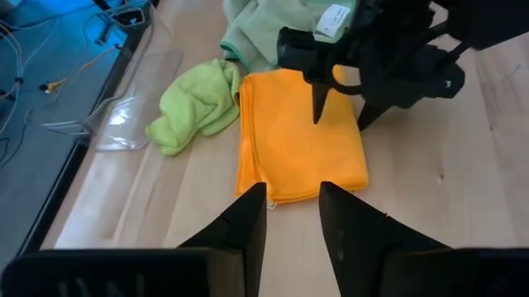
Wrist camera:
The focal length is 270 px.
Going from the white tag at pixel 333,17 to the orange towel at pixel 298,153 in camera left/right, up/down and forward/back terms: 0.065 m to the left, 0.213 m down and 0.083 m back.
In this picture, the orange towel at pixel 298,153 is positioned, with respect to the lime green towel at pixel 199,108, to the right.
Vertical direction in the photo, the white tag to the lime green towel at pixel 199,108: down.
